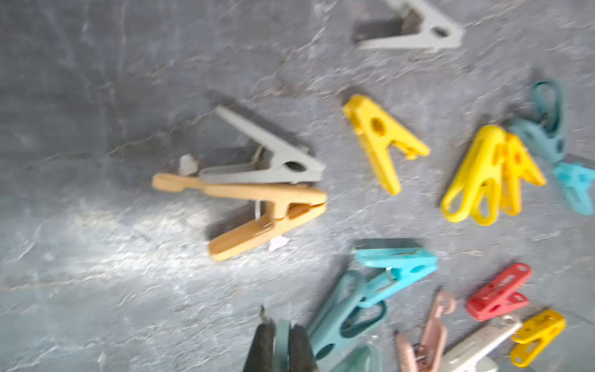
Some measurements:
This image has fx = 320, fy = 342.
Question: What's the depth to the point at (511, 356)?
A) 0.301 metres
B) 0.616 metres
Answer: A)

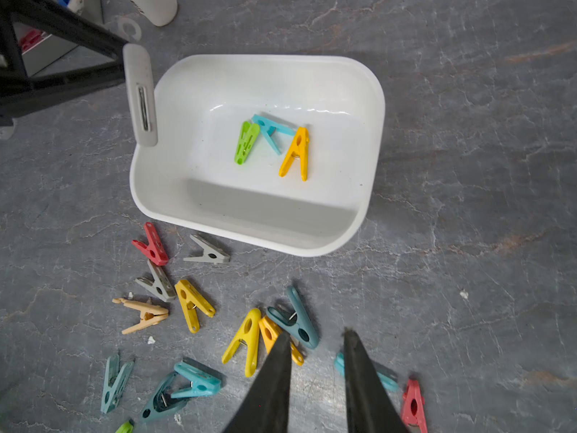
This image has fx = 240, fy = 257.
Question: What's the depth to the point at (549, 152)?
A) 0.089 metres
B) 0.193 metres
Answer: B)

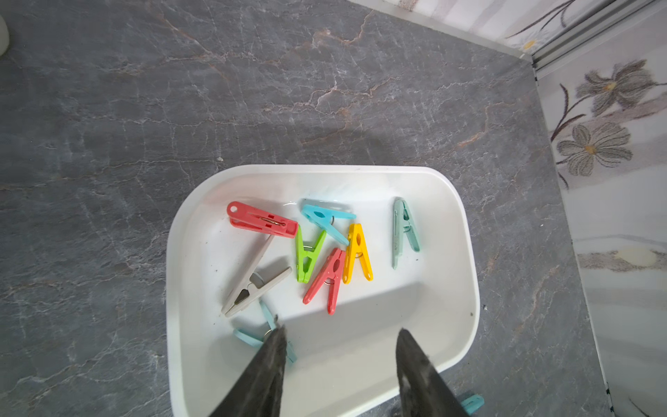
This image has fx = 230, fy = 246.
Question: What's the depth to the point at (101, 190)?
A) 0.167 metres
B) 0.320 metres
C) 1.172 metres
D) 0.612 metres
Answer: A)

